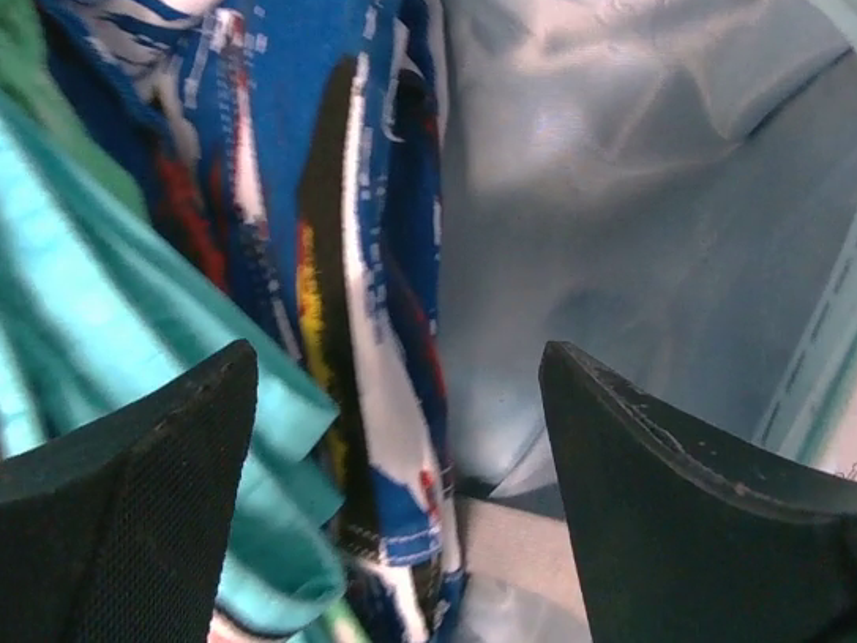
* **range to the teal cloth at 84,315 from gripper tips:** 8 cm.
